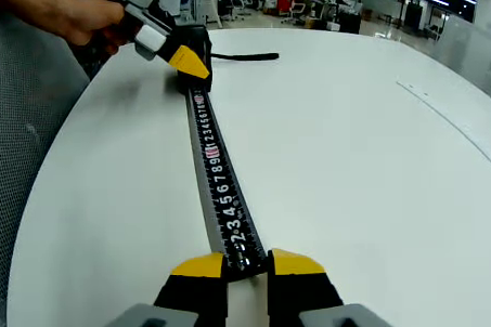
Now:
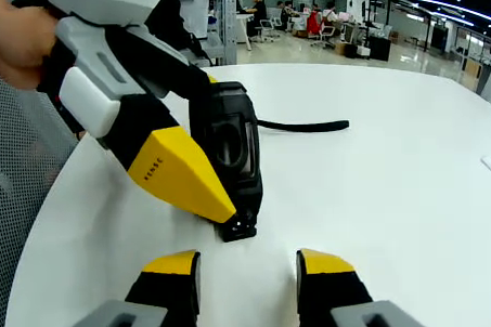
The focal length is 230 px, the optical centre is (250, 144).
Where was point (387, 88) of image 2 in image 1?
[325, 42]
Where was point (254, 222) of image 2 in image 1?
[208, 91]
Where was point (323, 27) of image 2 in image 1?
[293, 4]
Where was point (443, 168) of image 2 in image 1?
[353, 81]
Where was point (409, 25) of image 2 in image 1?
[382, 3]
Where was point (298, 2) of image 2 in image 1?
out of view
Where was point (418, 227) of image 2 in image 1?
[317, 101]
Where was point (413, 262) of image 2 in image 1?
[309, 113]
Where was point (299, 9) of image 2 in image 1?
out of view
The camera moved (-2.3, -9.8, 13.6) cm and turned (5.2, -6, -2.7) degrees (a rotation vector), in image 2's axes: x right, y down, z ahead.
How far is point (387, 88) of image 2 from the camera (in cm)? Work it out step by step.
Match in image 1: (325, 42)
Lens distortion: too large to triangulate
Depth by eye ≈ 43.9 cm
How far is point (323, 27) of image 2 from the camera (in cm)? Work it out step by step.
Match in image 1: (293, 4)
Lens distortion: too large to triangulate
Depth by eye ≈ 442.6 cm
